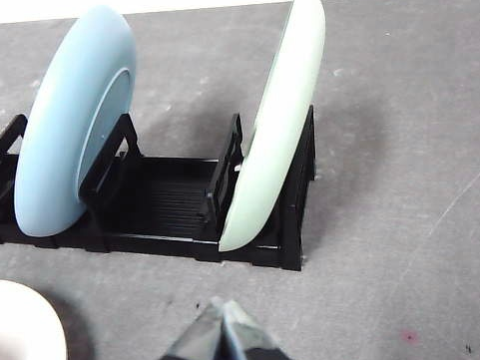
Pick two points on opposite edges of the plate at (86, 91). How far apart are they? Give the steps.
Physical size ≈ 18.0 cm
Edge pixels: (25, 232), (120, 15)
Size in pixels = √((120 − 25)² + (232 − 15)²) = 237 px
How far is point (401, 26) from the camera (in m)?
0.582
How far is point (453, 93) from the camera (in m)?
0.479
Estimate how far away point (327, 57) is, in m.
0.568
